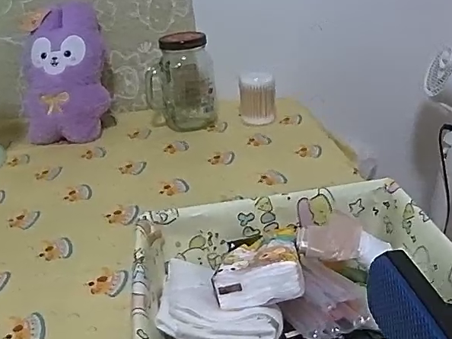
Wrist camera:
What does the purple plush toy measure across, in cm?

12.3 centimeters.

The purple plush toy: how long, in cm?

22.5 centimeters.

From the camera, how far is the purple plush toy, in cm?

70.2 centimeters.

